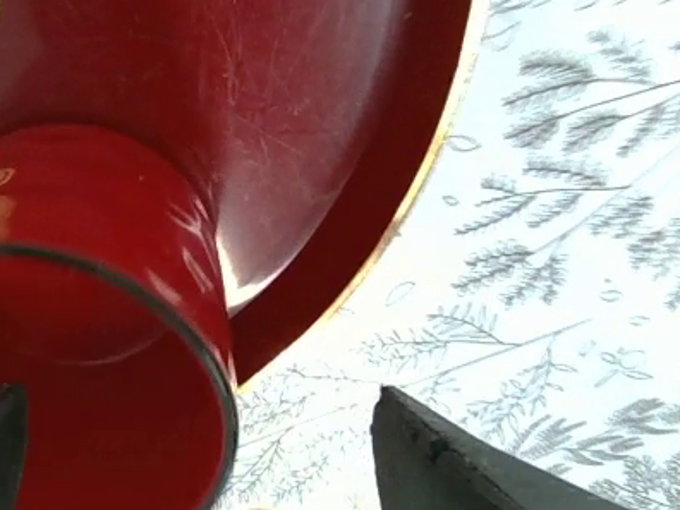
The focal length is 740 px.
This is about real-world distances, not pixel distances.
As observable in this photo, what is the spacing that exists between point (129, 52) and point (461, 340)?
0.14 m

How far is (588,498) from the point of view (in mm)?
94

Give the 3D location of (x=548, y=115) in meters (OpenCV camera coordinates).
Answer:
(0.057, -0.039, 0.225)

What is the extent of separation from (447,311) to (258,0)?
11.6 cm

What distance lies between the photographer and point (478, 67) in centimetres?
21.5

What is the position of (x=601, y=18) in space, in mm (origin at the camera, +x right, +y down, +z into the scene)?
(67, -62, 214)

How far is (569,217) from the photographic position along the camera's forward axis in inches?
9.50

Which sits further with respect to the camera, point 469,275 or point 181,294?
point 469,275

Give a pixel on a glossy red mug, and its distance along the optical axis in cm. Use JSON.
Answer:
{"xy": [76, 215], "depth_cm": 13.6}

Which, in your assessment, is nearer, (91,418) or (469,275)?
(91,418)

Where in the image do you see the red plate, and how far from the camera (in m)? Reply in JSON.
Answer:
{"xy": [333, 62], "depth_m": 0.202}

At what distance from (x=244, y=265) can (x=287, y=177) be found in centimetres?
3.0

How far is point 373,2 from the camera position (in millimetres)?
197

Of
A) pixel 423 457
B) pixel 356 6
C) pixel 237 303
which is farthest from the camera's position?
pixel 237 303

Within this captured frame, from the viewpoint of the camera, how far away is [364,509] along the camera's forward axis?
0.942 ft

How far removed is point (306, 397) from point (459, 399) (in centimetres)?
5.4

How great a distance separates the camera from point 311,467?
27.3 centimetres

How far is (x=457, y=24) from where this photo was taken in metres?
0.18

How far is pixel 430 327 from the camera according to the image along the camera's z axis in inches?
9.92
